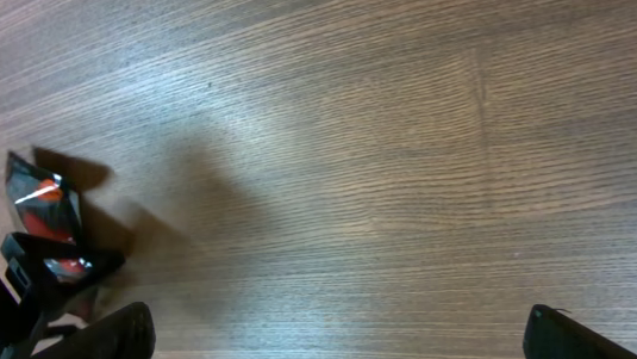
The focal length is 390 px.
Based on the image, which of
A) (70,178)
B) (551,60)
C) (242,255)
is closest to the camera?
(551,60)

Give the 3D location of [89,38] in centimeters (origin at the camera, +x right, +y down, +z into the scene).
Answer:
(-16.5, -10.2, 28.7)

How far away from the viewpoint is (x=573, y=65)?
0.641ft

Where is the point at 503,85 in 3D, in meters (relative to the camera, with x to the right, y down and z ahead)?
(0.103, -0.052, 0.208)

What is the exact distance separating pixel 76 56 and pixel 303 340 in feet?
0.893

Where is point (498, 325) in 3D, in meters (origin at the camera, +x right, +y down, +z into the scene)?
(0.117, 0.095, 0.244)

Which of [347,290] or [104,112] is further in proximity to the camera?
[104,112]

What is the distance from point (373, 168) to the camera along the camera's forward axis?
0.244m

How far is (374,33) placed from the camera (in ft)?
0.734

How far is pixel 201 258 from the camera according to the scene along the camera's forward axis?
0.306m

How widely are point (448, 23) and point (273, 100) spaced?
0.380ft

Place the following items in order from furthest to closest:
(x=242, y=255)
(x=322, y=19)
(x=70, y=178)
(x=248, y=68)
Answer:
(x=70, y=178), (x=242, y=255), (x=248, y=68), (x=322, y=19)

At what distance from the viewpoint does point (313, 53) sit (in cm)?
23.8

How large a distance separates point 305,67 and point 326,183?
7.5 cm

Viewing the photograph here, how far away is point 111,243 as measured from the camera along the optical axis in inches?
13.10

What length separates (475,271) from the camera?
9.42 inches

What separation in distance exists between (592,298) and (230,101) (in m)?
0.259

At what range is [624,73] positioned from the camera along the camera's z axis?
0.189 meters

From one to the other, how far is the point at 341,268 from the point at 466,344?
98 millimetres

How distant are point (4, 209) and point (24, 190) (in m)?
0.067

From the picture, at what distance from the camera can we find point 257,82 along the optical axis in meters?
0.254

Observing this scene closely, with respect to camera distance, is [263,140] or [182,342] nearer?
[263,140]
